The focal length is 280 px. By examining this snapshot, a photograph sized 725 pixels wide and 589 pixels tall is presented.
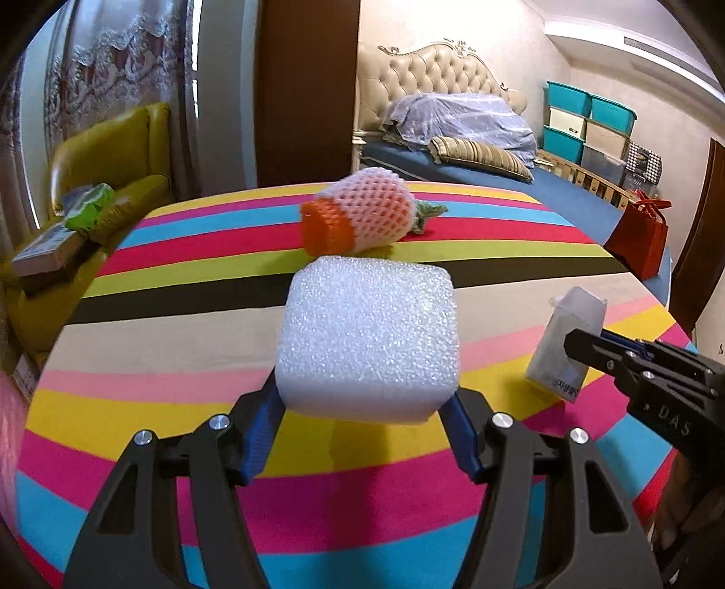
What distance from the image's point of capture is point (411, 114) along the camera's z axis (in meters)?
1.403

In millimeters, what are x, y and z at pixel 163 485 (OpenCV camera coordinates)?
(-58, 54, 52)

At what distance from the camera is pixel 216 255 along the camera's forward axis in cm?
26.2

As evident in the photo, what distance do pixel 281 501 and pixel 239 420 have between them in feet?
0.208

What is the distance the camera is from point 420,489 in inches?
4.41

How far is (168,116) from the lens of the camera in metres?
0.998

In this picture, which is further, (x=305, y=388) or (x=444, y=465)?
(x=444, y=465)

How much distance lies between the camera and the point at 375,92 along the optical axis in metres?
1.534

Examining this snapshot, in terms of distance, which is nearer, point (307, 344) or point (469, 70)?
point (307, 344)

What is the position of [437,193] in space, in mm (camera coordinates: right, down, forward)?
(130, -181, 444)

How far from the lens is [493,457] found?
0.064m

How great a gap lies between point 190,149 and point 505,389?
5.858ft

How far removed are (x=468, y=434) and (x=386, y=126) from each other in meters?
1.947

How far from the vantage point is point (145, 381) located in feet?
0.467

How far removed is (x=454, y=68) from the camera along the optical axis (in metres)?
1.591

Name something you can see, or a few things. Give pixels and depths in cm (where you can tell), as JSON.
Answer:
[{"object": "striped tablecloth", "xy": [181, 407], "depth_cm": 13.4}, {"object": "white foam block", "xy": [369, 338], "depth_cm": 9.7}, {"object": "bed", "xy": [563, 190], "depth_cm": 127.5}, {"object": "green scrap", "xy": [428, 212], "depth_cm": 30.9}, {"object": "yellow armchair", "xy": [108, 181]}, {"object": "red bag", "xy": [643, 236]}]

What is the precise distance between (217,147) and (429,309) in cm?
156.3

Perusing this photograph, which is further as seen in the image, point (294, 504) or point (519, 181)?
point (519, 181)
